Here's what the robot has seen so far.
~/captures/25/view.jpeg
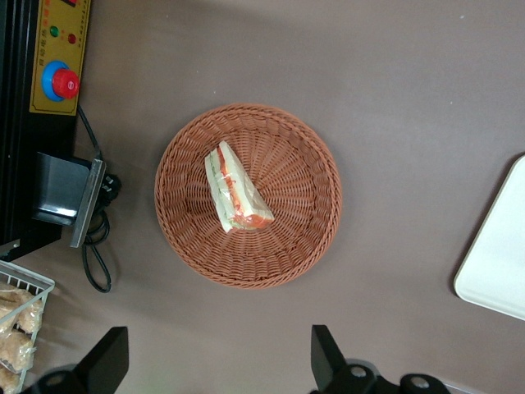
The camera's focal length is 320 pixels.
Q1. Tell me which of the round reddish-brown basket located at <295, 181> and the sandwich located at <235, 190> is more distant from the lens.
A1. round reddish-brown basket

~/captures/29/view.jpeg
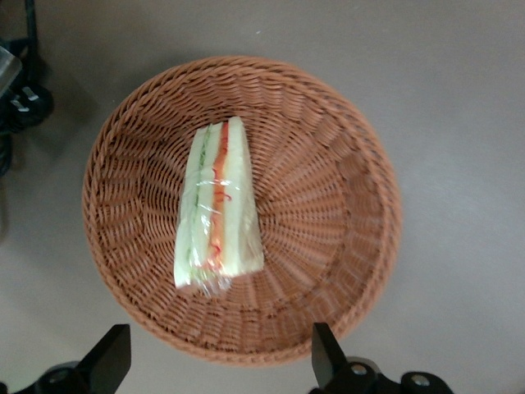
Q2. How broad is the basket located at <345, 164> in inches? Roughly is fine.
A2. 11

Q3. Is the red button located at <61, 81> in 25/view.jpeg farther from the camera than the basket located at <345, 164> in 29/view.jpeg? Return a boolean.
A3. true

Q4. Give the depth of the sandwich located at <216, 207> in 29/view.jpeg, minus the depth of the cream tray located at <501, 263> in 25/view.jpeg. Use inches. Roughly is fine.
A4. -11

